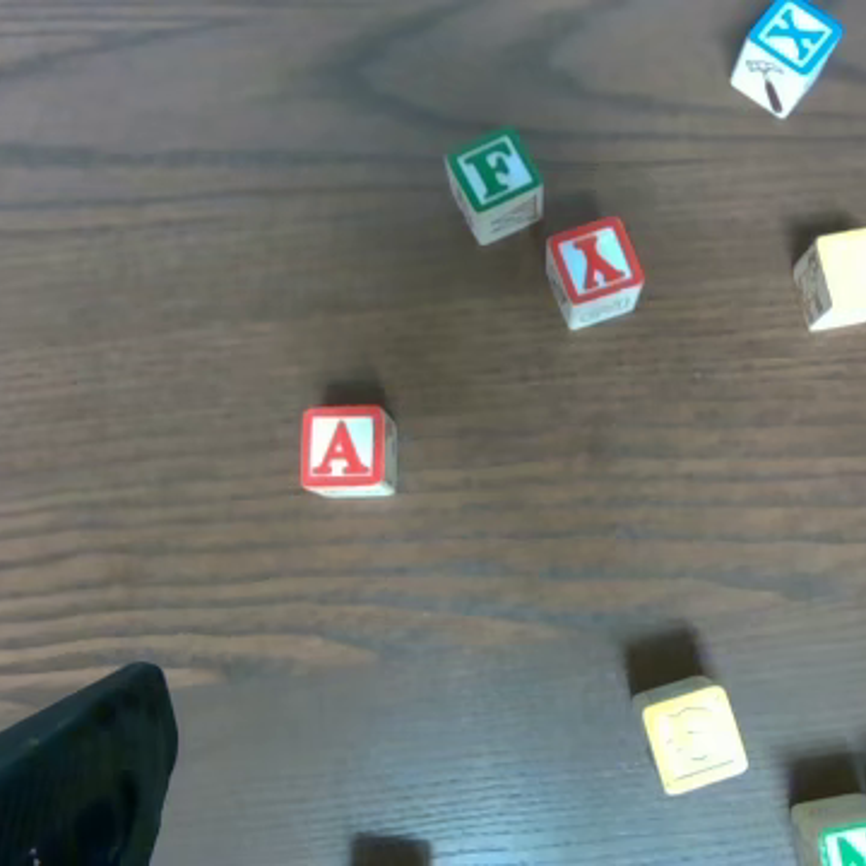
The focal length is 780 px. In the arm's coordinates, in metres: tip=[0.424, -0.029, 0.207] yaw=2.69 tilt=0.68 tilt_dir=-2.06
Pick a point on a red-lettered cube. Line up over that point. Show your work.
Red-lettered cube: pixel (350, 458)
Where the gripper would land: (524, 642)
Error right in the image ≈ -0.065 m
Error up in the image ≈ 0.065 m
Image right, in the arm's axes = (cos(yaw), sin(yaw)) = (cos(2.69), sin(2.69)) = (-0.900, 0.436)
Image up, in the arm's axes = (-sin(yaw), cos(yaw)) = (-0.436, -0.900)
Move = error right · image right + error up · image up = -0.065 · (-0.900, 0.436) + 0.065 · (-0.436, -0.900) = (0.030, -0.087) m
New position = tip + move = (0.424, -0.029) + (0.030, -0.087) = (0.454, -0.116) m
Length of the move = √(0.030² + (-0.087)²) = 0.092 m
Lined up before the move (within 0.02 m)? 0.092 ≥ 0.02, so no
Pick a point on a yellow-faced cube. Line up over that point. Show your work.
Yellow-faced cube: pixel (686, 708)
Where the gripper would land: (524, 642)
Error right in the image ≈ 0.056 m
Error up in the image ≈ -0.021 m
Image right, in the arm's axes = (cos(yaw), sin(yaw)) = (cos(2.69), sin(2.69)) = (-0.900, 0.436)
Image up, in the arm's axes = (-sin(yaw), cos(yaw)) = (-0.436, -0.900)
Move = error right · image right + error up · image up = 0.056 · (-0.900, 0.436) + (-0.021) · (-0.436, -0.900) = (-0.041, 0.043) m
New position = tip + move = (0.424, -0.029) + (-0.041, 0.043) = (0.383, 0.014) m
Length of the move = √((-0.041)² + 0.043²) = 0.059 m
Lined up before the move (within 0.02 m)? 0.059 ≥ 0.02, so no
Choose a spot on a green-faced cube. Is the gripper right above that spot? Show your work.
Green-faced cube: pixel (494, 171)
Where the gripper would land: (524, 642)
Error right in the image ≈ -0.015 m
Error up in the image ≈ 0.180 m
Image right, in the arm's axes = (cos(yaw), sin(yaw)) = (cos(2.69), sin(2.69)) = (-0.900, 0.436)
Image up, in the arm's axes = (-sin(yaw), cos(yaw)) = (-0.436, -0.900)
Move = error right · image right + error up · image up = -0.015 · (-0.900, 0.436) + 0.180 · (-0.436, -0.900) = (-0.065, -0.169) m
New position = tip + move = (0.424, -0.029) + (-0.065, -0.169) = (0.359, -0.198) m
Length of the move = √((-0.065)² + (-0.169)²) = 0.181 m
Lined up (within 0.02 m)? 0.181 ≥ 0.02, so no
